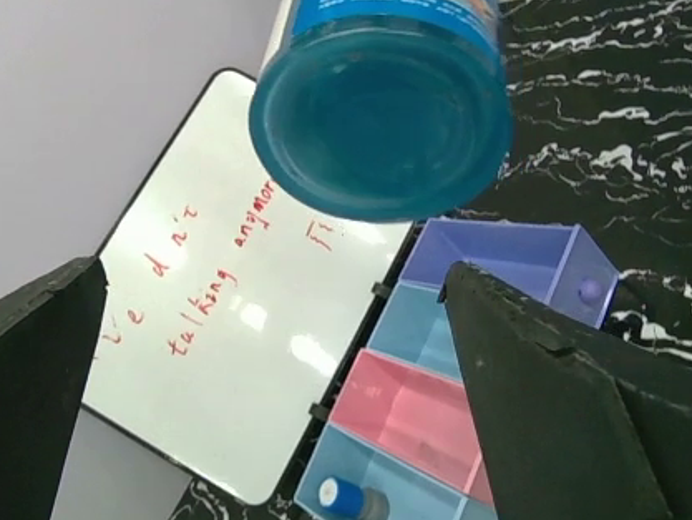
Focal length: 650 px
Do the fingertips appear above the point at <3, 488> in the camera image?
Yes
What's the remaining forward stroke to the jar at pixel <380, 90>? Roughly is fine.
Approximately 3 centimeters
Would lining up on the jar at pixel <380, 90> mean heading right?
Yes
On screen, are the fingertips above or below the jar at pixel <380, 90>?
Below
